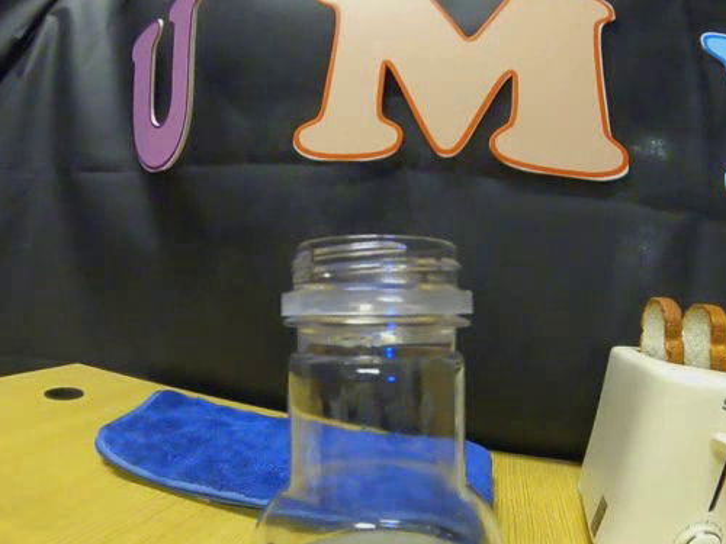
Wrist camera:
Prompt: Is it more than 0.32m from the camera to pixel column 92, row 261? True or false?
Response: True

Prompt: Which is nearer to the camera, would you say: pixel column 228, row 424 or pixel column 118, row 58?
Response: I'd say pixel column 228, row 424.

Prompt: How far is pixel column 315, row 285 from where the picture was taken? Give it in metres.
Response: Its depth is about 0.097m.

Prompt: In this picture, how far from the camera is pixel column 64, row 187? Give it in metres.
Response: That's 0.722m.

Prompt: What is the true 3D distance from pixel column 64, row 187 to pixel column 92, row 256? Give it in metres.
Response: They're about 0.180m apart.

